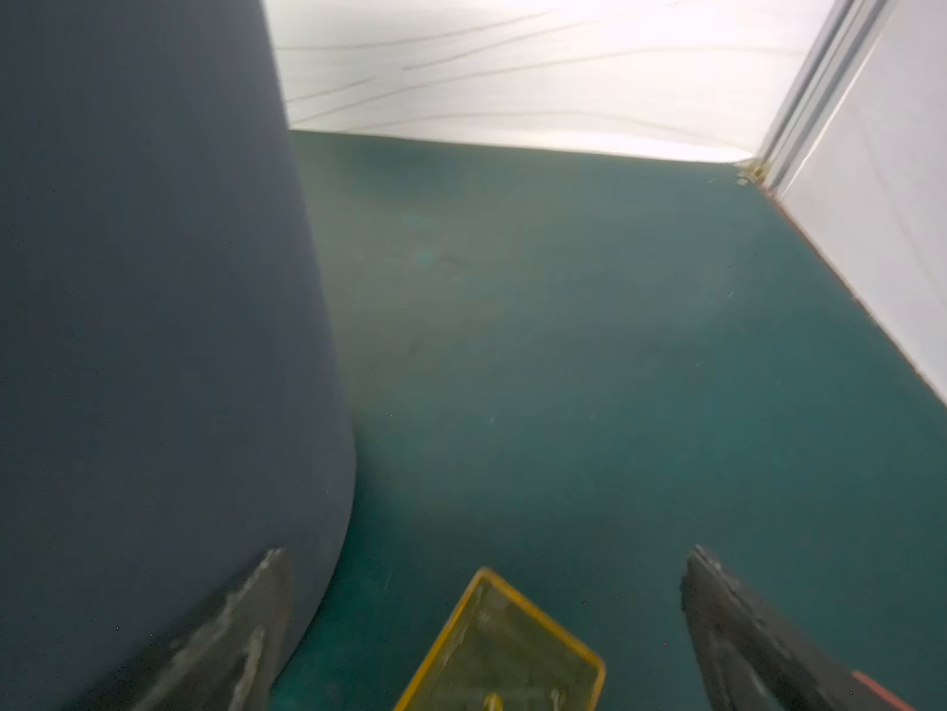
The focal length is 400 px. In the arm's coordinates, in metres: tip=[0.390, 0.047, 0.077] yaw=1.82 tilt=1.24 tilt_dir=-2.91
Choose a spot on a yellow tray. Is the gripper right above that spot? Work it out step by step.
Yellow tray: pixel (498, 646)
Spot straight below the gripper: (473, 626)
Error right in the image ≈ 0.008 m
Error up in the image ≈ -0.004 m
Image right, in the arm's axes = (cos(yaw), sin(yaw)) = (cos(1.82), sin(1.82)) = (-0.247, 0.969)
Image up, in the arm's axes = (-sin(yaw), cos(yaw)) = (-0.969, -0.247)
Move = error right × image right + error up × image up = 0.008 × (-0.247, 0.969) + (-0.004) × (-0.969, -0.247) = (0.002, 0.009) m
New position = tip + move = (0.390, 0.047) + (0.002, 0.009) = (0.392, 0.056) m
Length of the move = √(0.002² + 0.009²) = 0.009 m
Lined up (within 0.02 m)? 0.009 < 0.02, so yes
